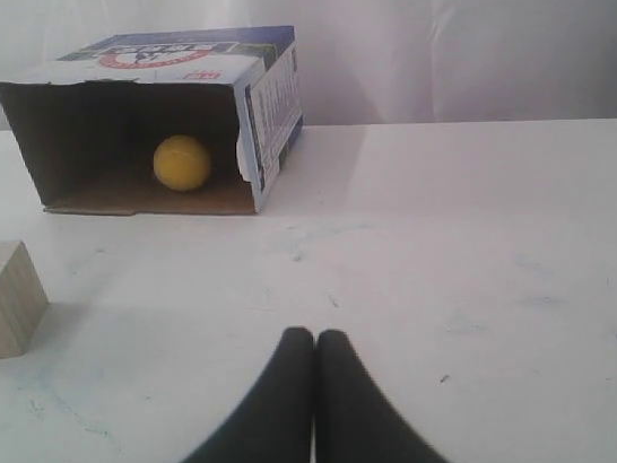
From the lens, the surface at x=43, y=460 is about 331 millimeters away.
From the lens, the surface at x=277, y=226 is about 532 millimeters away.
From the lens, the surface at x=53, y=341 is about 420 millimeters away.
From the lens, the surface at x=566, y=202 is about 514 millimeters away.
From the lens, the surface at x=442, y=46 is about 741 millimeters away.
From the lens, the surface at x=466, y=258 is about 457 millimeters away.
